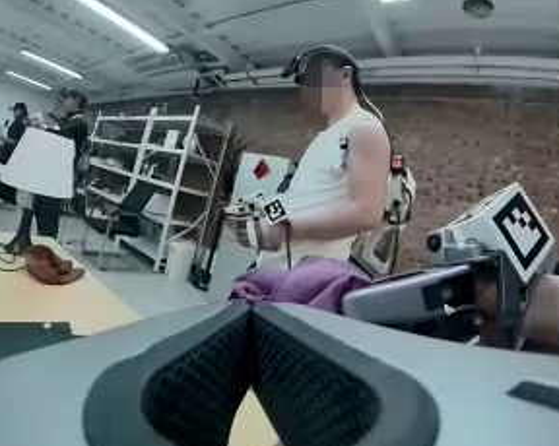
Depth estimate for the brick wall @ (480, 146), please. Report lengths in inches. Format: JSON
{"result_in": 91.7}
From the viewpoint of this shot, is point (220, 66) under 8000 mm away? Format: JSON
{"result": true}
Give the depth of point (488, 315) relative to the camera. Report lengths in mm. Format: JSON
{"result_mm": 204}
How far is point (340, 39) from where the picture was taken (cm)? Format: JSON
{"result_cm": 269.1}
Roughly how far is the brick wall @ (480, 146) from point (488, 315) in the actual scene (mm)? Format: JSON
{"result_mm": 2776}
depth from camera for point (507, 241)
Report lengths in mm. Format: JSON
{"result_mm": 204}
